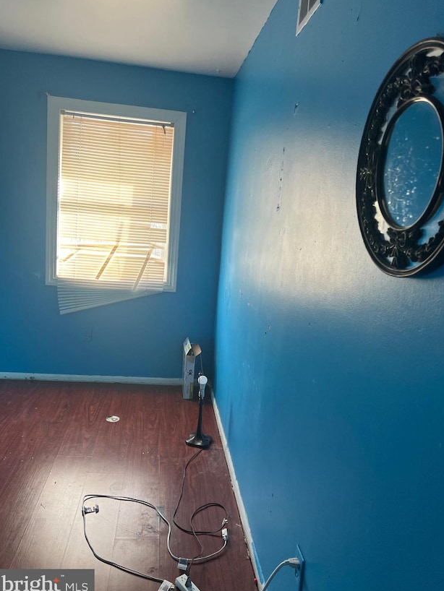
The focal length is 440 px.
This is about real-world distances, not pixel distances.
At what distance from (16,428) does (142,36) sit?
2530mm

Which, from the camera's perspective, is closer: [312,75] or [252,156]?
[312,75]

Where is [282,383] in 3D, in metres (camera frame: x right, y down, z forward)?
(0.22, 0.32, 1.62)

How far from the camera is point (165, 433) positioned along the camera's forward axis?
2.88 metres

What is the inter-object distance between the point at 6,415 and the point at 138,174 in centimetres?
195

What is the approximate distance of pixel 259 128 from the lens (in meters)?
2.29

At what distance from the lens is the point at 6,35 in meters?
2.86

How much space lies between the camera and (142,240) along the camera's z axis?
3515mm

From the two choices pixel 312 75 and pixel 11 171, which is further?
pixel 11 171

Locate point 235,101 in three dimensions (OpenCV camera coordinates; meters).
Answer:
(0.10, -1.41, 3.21)

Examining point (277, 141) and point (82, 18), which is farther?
point (82, 18)

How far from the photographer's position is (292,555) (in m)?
1.39

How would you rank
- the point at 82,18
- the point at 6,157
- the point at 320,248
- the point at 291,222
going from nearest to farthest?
the point at 320,248, the point at 291,222, the point at 82,18, the point at 6,157

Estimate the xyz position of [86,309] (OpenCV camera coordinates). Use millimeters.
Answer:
(-1080, 112, 3537)

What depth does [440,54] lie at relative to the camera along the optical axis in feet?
2.44

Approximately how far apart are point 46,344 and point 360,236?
10.1 ft

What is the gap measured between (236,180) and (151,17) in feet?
3.44

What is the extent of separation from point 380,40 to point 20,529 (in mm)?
2216

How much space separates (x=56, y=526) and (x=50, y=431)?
0.87m

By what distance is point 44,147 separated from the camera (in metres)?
3.28

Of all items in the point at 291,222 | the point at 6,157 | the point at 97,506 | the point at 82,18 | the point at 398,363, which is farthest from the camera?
the point at 6,157

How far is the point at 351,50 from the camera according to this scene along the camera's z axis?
3.85 ft

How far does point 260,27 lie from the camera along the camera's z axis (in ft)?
7.84
